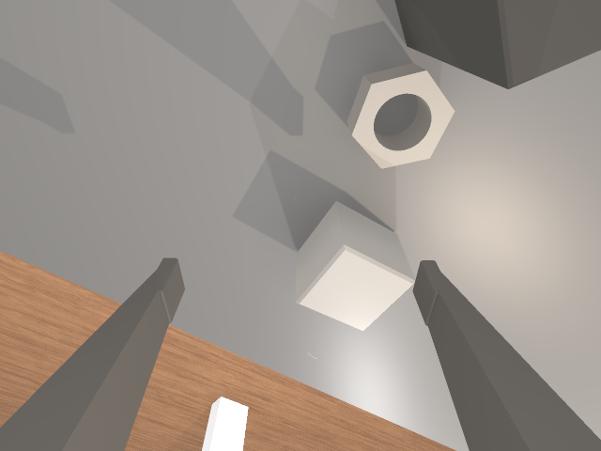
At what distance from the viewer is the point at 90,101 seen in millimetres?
163

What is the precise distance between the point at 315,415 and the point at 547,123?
2.114 metres

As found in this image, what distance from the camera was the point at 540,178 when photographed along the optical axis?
0.604 feet

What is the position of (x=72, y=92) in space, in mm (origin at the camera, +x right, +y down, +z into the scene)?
(-108, -63, 160)

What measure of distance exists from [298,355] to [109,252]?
0.516 feet

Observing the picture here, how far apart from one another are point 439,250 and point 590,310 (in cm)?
13.0

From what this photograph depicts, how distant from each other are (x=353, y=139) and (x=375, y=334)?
0.153m

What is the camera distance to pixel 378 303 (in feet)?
0.576

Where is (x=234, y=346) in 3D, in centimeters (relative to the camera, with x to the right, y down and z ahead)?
(-5.1, 9.4, 26.4)

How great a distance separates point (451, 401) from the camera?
1.004 feet

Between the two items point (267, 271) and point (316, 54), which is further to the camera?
point (267, 271)

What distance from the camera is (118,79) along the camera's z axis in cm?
15.7

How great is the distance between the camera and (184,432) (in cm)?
205.8

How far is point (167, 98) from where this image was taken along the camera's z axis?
0.162 metres

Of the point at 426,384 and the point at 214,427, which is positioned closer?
the point at 426,384

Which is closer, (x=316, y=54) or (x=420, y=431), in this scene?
(x=316, y=54)

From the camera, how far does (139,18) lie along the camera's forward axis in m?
0.144
